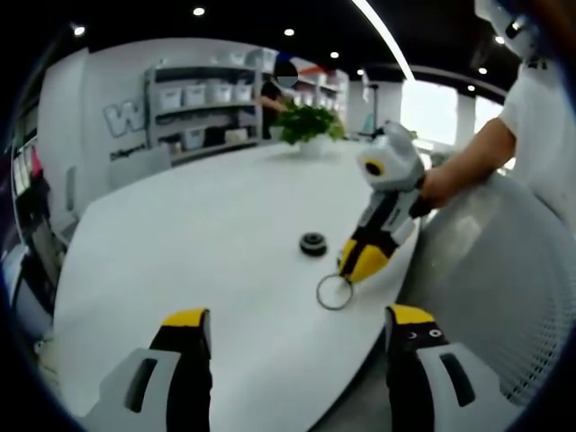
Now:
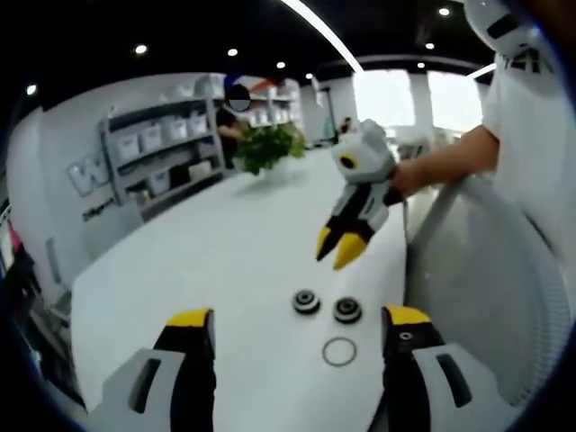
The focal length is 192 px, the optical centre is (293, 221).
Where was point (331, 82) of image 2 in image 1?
[381, 83]
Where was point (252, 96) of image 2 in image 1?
[300, 78]
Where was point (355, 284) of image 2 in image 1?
hidden
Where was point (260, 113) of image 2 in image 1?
[306, 97]
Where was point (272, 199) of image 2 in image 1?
[301, 168]
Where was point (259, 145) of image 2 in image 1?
[300, 117]
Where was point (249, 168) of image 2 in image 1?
[286, 138]
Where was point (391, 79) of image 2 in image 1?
[439, 95]
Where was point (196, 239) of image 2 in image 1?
[220, 185]
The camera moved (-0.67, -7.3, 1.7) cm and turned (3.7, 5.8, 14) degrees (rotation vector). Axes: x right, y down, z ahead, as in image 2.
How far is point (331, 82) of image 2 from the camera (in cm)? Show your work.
Match in image 1: (381, 83)
Lens distortion: too large to triangulate
Depth by eye ≈ 419.8 cm
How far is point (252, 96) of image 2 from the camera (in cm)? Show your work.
Match in image 1: (300, 78)
Lens distortion: too large to triangulate
Depth by eye ≈ 275.4 cm
